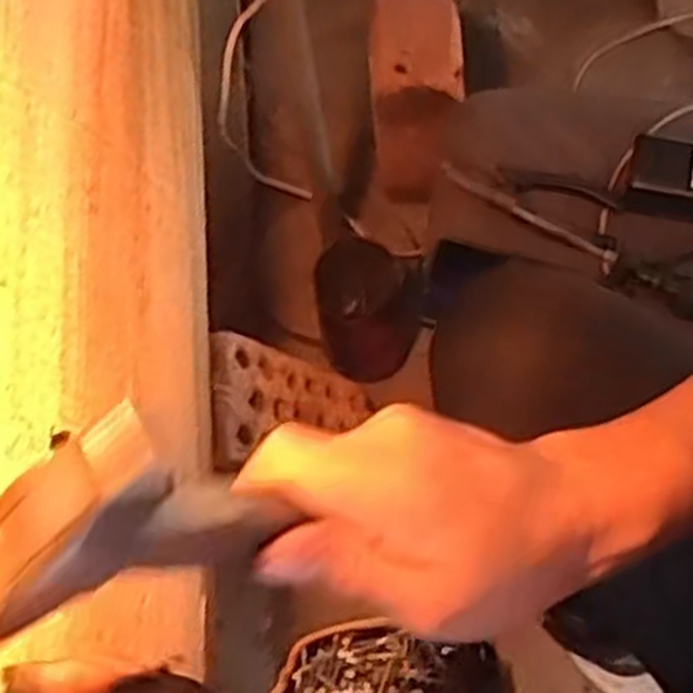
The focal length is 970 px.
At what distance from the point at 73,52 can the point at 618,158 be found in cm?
49.2

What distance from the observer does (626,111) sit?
82.5 cm

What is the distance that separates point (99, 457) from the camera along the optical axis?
25.1 cm

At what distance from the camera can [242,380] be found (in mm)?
789

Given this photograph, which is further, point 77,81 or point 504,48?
point 504,48

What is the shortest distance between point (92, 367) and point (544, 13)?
851 mm

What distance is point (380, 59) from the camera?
87.3cm

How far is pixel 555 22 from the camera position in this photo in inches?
44.01

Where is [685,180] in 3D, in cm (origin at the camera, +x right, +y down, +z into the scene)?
(27.2, -13.3, 74.5)

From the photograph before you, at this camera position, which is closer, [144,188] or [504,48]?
[144,188]

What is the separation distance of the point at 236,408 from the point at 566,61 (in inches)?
25.16

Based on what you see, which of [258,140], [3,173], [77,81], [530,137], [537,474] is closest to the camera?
[537,474]

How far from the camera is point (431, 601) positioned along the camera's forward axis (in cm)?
33.3

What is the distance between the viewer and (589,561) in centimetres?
36.0

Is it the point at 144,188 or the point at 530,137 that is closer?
the point at 144,188

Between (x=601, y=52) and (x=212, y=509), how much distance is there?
0.96 m

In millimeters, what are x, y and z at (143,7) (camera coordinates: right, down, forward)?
(-117, -198, 571)

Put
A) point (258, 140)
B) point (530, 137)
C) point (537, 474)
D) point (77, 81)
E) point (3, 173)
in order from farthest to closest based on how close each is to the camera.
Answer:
point (258, 140) > point (530, 137) > point (77, 81) > point (3, 173) > point (537, 474)

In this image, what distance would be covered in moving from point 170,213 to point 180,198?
0.02 metres

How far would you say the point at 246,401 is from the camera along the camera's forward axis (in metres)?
0.78

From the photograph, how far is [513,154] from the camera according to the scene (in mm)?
814

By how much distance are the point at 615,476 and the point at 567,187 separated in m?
0.48

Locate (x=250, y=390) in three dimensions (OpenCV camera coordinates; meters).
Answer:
(-0.074, 0.033, 0.792)
